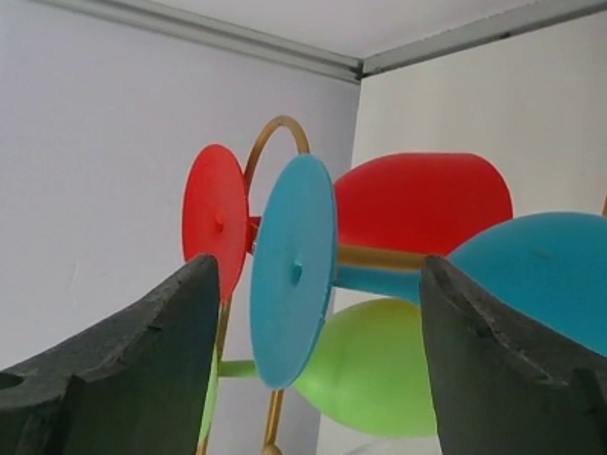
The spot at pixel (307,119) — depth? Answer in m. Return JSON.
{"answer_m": 0.855}
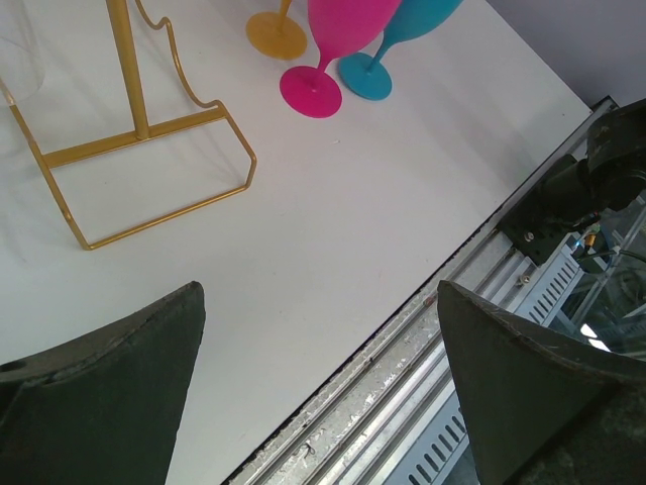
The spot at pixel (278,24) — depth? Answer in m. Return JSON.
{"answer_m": 0.468}
